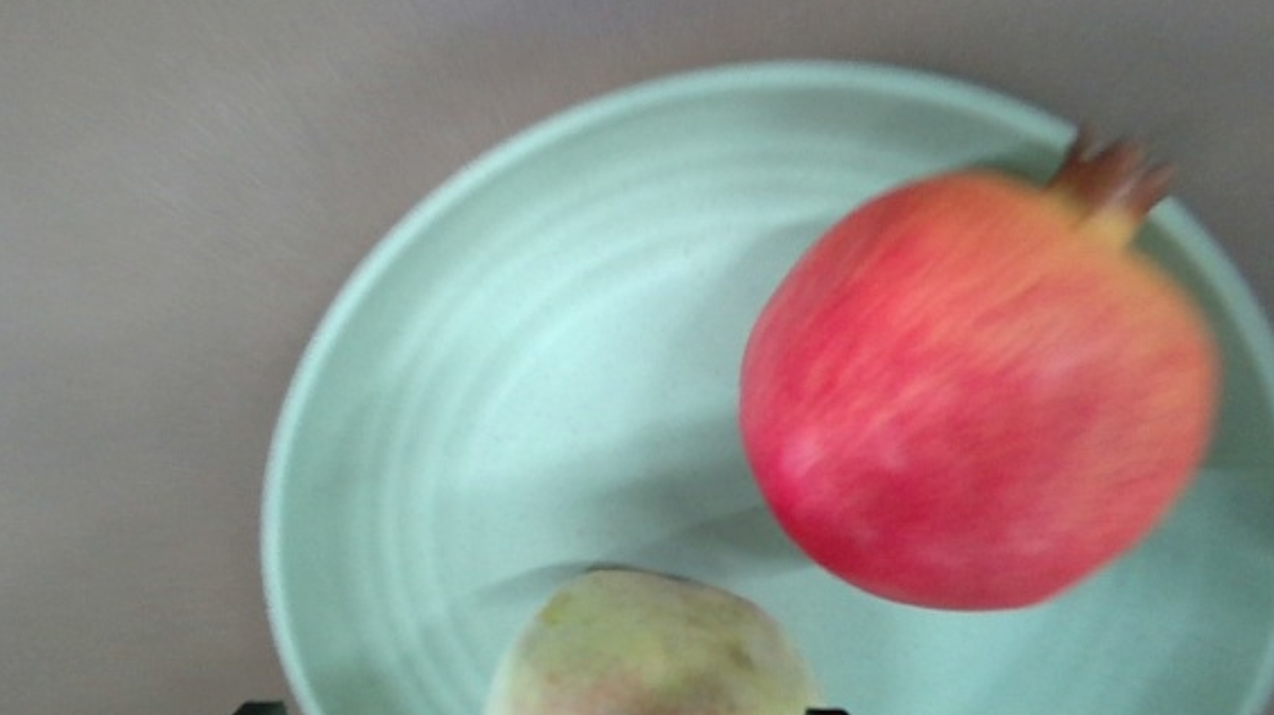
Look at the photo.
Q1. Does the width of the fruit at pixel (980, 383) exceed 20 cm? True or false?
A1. false

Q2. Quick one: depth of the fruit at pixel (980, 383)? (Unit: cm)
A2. about 13.1 cm

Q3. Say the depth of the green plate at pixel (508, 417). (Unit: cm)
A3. about 21.3 cm

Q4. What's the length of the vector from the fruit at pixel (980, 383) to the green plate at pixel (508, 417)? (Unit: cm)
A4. about 11.5 cm

